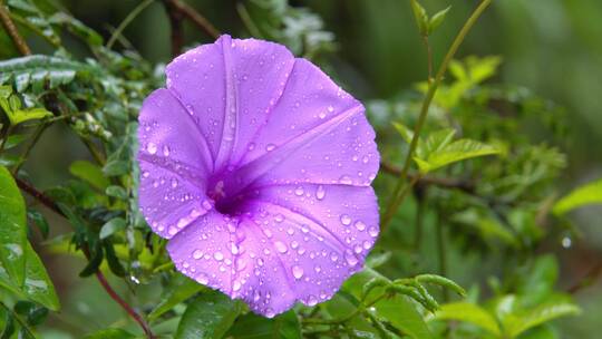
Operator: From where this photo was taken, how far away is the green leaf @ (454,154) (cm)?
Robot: Maybe 46.9 centimeters.
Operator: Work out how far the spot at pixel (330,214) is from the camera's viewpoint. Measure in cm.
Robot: The spot at pixel (330,214) sits about 43.1 centimeters away.
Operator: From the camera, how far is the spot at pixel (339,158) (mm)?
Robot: About 441 millimeters.
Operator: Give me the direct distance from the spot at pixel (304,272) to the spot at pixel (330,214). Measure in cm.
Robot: approx 2.6 centimeters
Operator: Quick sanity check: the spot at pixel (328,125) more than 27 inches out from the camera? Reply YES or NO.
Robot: NO
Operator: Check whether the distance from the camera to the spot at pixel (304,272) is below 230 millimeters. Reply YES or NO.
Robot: NO
